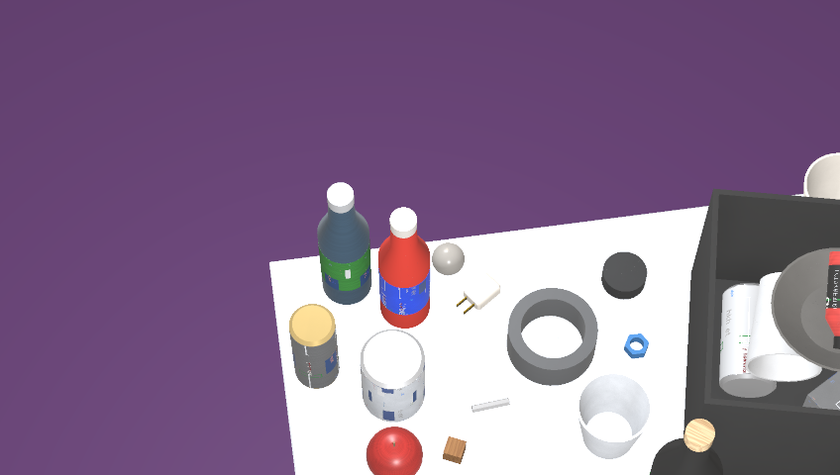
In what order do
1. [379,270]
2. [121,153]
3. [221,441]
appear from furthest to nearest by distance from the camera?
[121,153]
[221,441]
[379,270]

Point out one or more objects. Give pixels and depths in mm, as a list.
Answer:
- bottle (404,272): 2391 mm

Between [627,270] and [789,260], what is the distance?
193mm

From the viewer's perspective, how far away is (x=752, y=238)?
2.44m

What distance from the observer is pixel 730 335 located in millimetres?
2454

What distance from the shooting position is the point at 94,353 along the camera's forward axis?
344.4cm

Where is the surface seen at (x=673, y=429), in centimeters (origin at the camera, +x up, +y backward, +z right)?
(-22.6, -246.5, 29.6)

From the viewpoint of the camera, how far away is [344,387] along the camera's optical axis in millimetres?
2489

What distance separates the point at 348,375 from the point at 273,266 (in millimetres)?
171

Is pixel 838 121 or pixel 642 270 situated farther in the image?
pixel 838 121

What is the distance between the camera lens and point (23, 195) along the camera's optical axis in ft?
11.73

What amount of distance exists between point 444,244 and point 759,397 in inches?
16.34

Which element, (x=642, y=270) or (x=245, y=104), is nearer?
(x=642, y=270)

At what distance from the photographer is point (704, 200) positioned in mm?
3568

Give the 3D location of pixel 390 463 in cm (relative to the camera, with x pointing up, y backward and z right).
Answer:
(-25.7, -238.8, -3.3)

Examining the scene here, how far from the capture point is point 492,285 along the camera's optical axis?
2526 mm

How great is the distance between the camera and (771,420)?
89.22 inches

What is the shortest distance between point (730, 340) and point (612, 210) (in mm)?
1122
